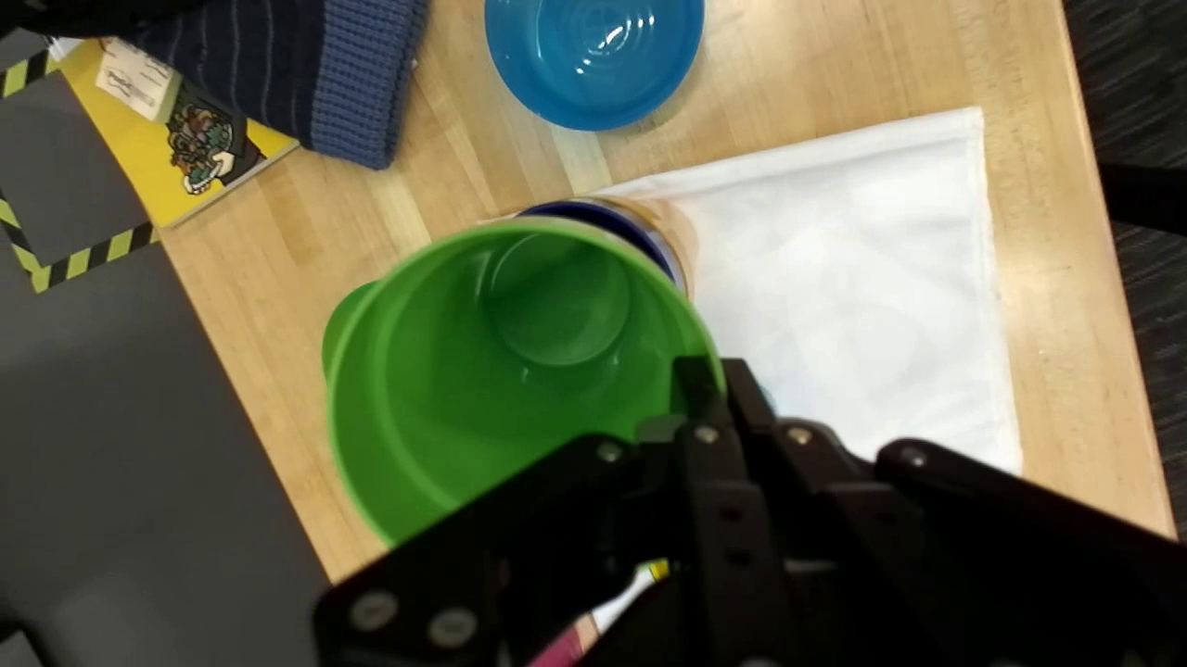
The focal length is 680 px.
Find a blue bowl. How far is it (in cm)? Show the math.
Position in the image: (594, 65)
Edges: (494, 65), (692, 65)
Size in the image = 692 - 494 = 198 px
True size ≈ 11.6 cm
Depth = focal length × true size / size in the image = 680 × 11.6 / 198 = 39.8 cm
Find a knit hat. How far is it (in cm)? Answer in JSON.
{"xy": [361, 84], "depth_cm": 41.6}
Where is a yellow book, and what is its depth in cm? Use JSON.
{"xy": [120, 121], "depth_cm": 48.8}
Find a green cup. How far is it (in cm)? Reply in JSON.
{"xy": [518, 389], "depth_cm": 26.2}
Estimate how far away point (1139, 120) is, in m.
1.211
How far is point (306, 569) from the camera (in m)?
1.873
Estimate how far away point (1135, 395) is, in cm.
41.6
